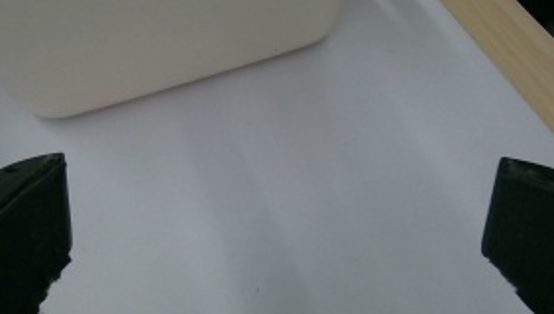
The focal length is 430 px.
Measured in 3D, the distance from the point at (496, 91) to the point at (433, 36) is 6.5 cm.
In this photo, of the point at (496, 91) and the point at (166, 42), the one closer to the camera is the point at (166, 42).
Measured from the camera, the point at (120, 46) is 23.5 cm away.
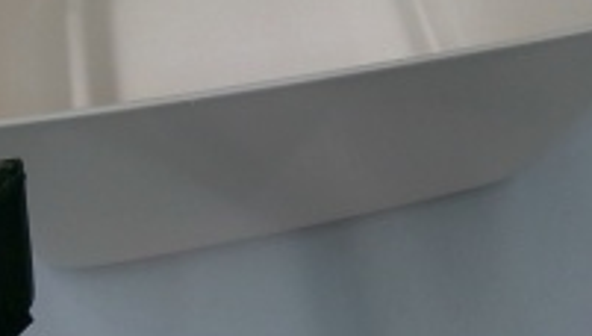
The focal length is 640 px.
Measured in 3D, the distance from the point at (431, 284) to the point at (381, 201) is 4.8 cm.
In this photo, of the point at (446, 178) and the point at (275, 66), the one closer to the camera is the point at (446, 178).
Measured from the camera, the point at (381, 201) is 27.8 cm away.
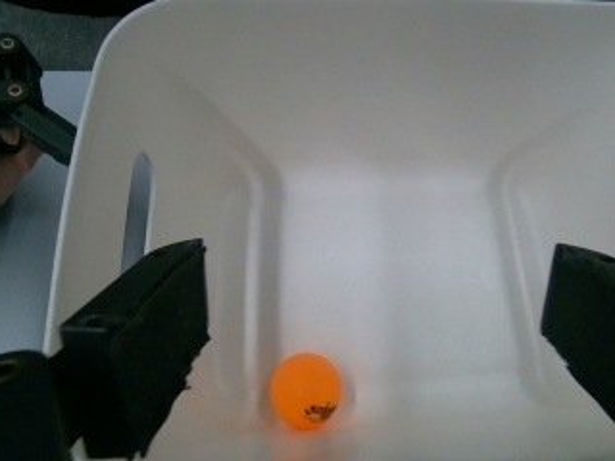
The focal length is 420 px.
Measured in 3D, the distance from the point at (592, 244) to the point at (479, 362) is 9.9 cm.
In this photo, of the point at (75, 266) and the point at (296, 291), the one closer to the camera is the point at (75, 266).
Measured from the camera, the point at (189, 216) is 24.0 cm away.
